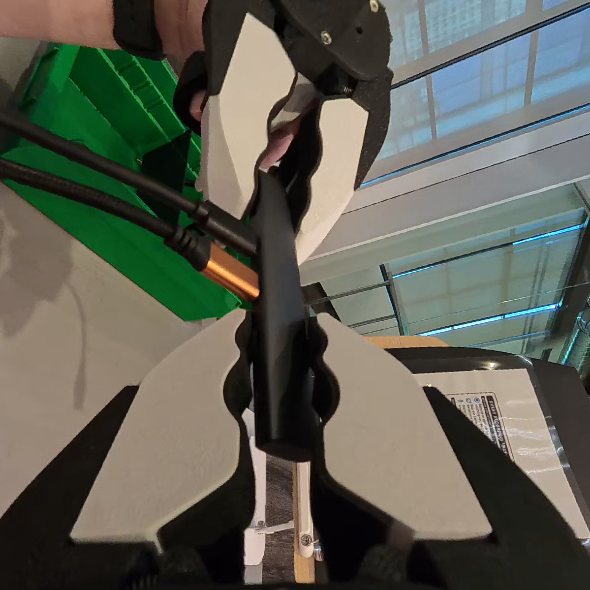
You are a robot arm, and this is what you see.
1. How much farther away does the point at (412,265) sit than the point at (478,113)?
The point at (412,265) is 1431 millimetres farther back.
2. What depth does the camera see the point at (191,477) at?
Depth: 69 millimetres.
3. Guess how far the point at (445,351) is from the lens.
Its depth is about 555 millimetres.
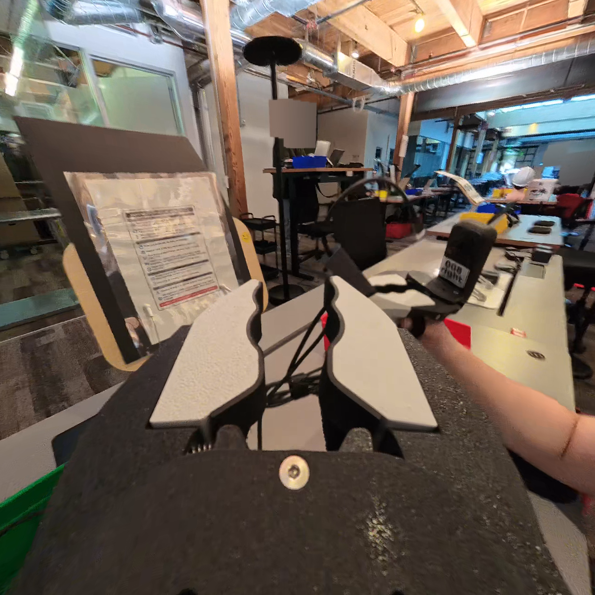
4. How much farther away does the point at (43,303) sit than the point at (94,265)?
The point at (43,303) is 2100 millimetres farther back.
5. What depth does the camera see the point at (255,434) at?
Depth: 450 millimetres.
6. Guess how far the point at (55,337) is from the lens.
Its depth is about 2020 millimetres.
